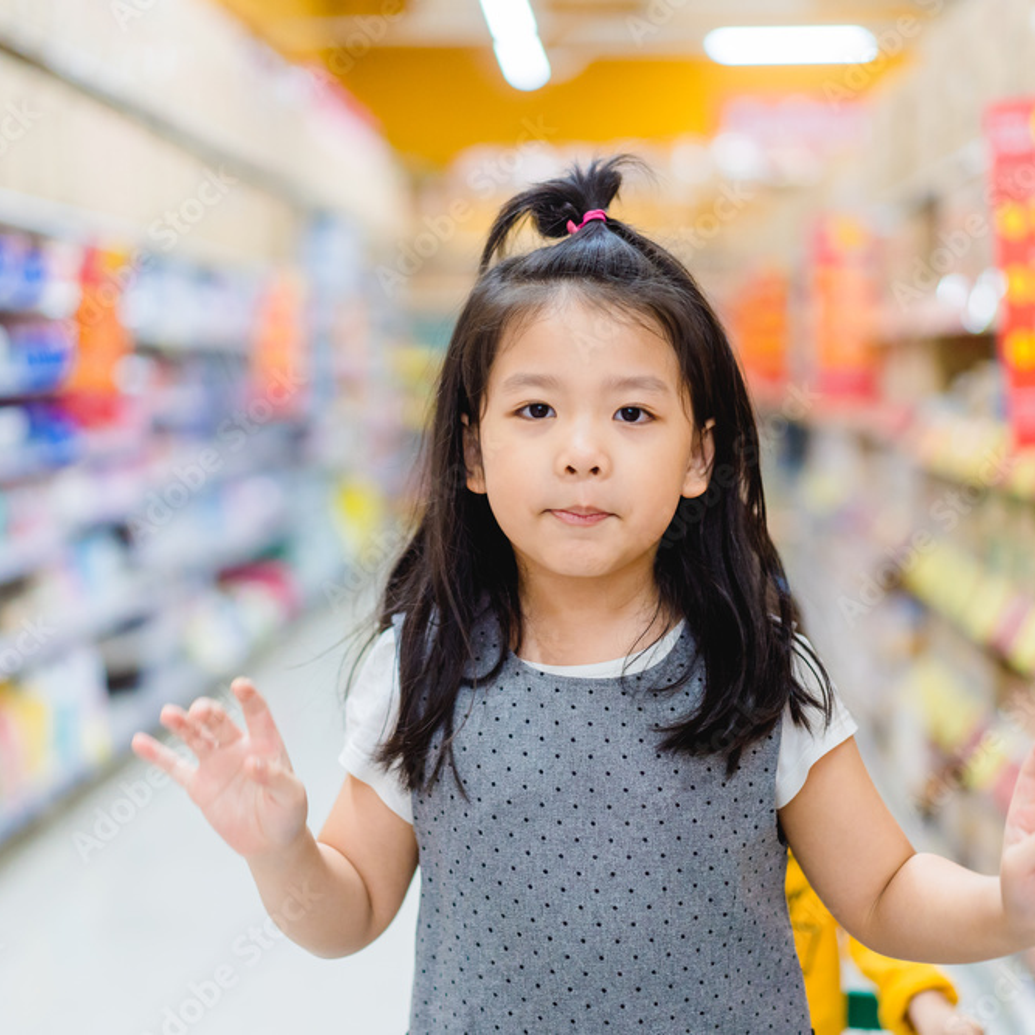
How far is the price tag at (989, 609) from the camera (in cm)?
342.6
